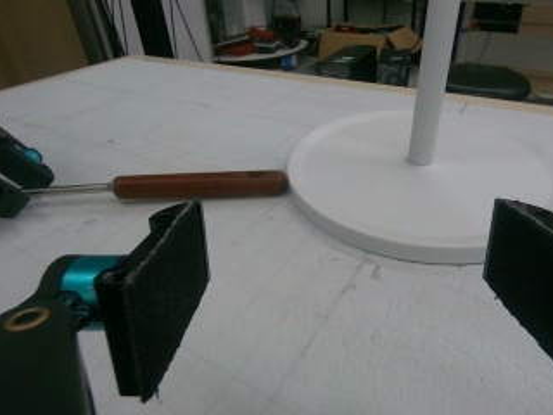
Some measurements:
Comparing point (253, 118) with point (479, 165), the nearer to the camera is point (479, 165).
In this image, the depth of point (216, 78) is roughly 54.9 centimetres.
Point (531, 263) sits 7.9 centimetres from the camera.
The camera depth at point (57, 204) is 29.7 centimetres.
The picture puts point (261, 230) at a depth of 24.7 centimetres.
